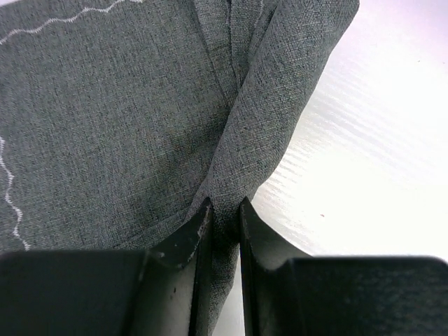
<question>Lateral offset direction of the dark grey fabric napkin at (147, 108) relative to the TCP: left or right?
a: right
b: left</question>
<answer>b</answer>
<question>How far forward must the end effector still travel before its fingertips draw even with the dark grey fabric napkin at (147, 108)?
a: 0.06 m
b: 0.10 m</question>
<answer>a</answer>
